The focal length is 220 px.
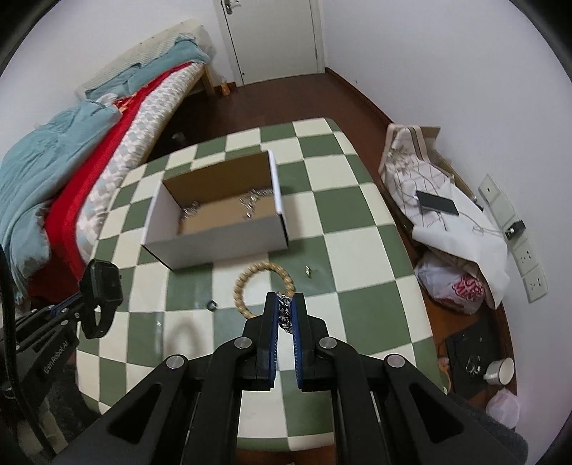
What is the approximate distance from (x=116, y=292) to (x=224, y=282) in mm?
144

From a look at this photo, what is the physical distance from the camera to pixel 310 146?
1.277 ft

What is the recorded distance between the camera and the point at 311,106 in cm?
136.5

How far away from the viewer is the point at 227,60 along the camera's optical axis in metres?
1.54

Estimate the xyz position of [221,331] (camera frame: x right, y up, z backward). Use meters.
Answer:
(-0.074, -0.104, -0.238)

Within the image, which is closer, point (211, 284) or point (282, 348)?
point (282, 348)

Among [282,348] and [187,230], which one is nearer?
[282,348]

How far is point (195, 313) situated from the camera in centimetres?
25.4

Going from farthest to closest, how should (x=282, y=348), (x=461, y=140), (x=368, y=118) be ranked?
(x=368, y=118)
(x=461, y=140)
(x=282, y=348)

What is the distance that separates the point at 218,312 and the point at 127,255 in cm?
21.9

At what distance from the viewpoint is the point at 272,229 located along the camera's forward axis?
0.24m

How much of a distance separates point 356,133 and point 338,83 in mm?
969

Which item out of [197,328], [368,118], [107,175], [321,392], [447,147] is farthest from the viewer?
[368,118]

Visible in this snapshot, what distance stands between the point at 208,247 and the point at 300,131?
31.8cm

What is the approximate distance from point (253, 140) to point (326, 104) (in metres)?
1.28

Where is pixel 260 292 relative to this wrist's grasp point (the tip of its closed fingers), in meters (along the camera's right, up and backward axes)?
(-0.030, -0.022, -0.130)

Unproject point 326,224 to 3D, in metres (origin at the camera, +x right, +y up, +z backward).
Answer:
(0.056, 0.025, -0.295)

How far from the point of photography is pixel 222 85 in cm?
170.2

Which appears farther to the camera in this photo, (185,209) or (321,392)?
(185,209)

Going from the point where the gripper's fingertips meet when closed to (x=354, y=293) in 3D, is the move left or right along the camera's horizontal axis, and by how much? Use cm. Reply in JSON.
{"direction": "right", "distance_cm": 7.9}

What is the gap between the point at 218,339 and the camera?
23.3cm

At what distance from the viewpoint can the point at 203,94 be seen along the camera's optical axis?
1818mm

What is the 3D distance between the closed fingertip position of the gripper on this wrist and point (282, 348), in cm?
12.1

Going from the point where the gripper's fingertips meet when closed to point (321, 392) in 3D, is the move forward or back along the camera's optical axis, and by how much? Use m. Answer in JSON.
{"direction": "forward", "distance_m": 0.061}

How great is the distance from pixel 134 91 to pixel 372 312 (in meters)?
2.03

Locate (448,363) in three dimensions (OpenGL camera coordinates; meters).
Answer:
(0.508, -0.375, -0.465)

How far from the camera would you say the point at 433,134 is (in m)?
0.62
